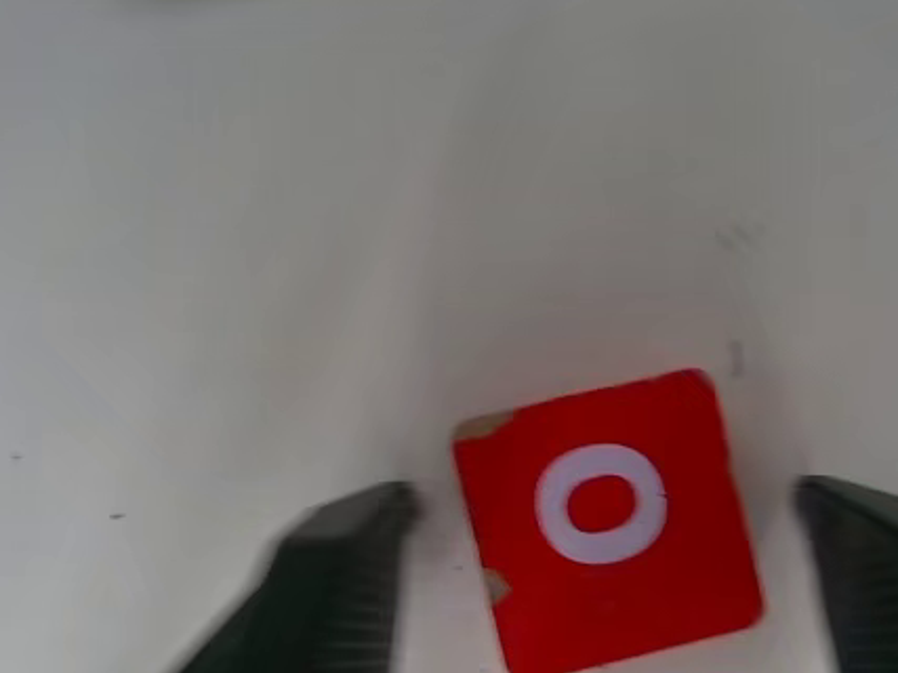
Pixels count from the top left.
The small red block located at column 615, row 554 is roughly 3 centimetres across.
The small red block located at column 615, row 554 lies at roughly 10 centimetres from the camera.
